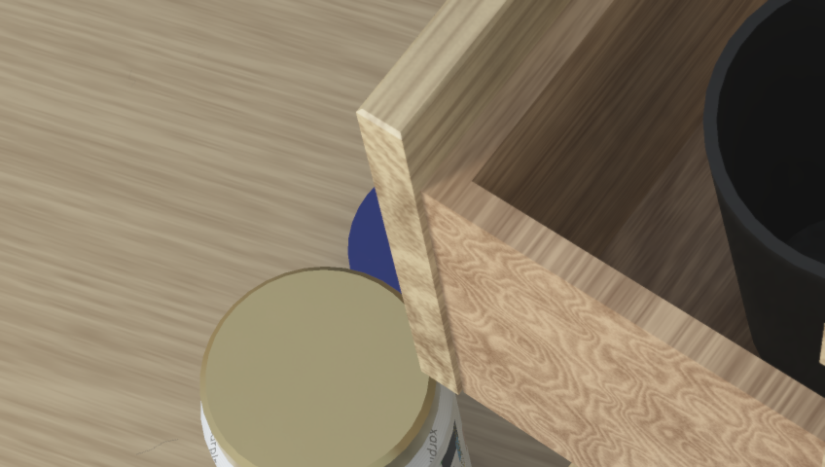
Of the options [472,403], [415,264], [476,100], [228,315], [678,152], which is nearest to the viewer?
[476,100]

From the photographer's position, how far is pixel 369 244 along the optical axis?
82.8 centimetres

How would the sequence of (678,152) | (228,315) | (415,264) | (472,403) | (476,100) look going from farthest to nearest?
(472,403) > (228,315) > (678,152) > (415,264) > (476,100)

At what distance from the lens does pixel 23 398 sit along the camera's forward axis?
0.837 metres

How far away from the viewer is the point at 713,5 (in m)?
0.614

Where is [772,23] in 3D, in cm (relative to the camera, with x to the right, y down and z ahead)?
(8.2, -4.8, 55.9)

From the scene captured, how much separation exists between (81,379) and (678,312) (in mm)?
367

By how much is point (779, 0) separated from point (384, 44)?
0.340 metres

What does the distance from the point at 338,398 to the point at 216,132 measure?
0.687ft

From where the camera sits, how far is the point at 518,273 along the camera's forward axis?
1.756ft

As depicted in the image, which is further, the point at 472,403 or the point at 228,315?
the point at 472,403

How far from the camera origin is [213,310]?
844 millimetres

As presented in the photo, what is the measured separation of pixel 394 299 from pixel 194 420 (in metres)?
0.152

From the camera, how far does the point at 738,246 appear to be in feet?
1.826

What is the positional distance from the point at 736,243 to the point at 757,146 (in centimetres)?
4.2

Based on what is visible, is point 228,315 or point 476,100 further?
point 228,315

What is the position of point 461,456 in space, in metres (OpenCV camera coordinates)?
(0.015, 0.067, 0.737)

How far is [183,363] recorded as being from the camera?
837 millimetres

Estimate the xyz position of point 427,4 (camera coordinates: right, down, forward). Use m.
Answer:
(0.005, -0.083, 0.888)

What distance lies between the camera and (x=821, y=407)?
19.75 inches

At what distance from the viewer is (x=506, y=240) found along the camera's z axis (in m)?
0.525

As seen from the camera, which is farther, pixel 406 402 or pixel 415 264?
pixel 406 402

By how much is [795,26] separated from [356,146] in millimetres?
320
